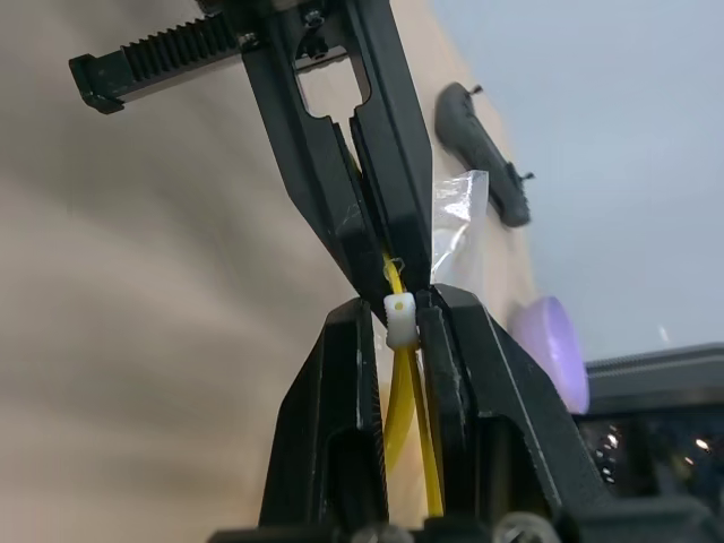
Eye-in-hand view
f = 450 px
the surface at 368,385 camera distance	69 millimeters
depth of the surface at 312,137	98 millimeters
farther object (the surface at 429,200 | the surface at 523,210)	the surface at 523,210
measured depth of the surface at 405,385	91 millimeters
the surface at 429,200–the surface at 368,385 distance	49 millimeters
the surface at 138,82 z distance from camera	117 millimeters
